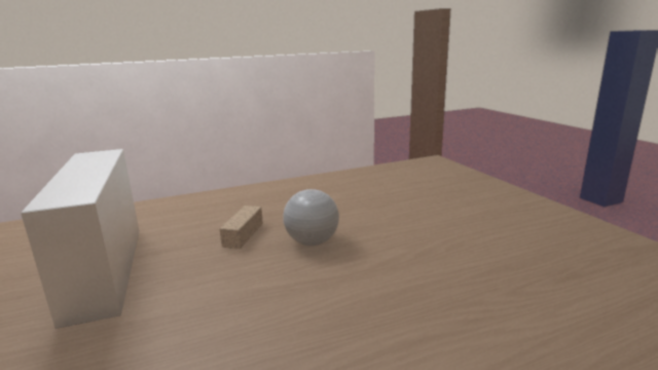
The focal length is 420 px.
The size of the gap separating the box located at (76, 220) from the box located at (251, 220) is 9.9 cm.
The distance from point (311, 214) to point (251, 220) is 9.8 cm.
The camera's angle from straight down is 70°.
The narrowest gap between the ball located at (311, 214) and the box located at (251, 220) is 4.7 cm.
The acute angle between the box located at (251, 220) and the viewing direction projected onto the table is 14°.
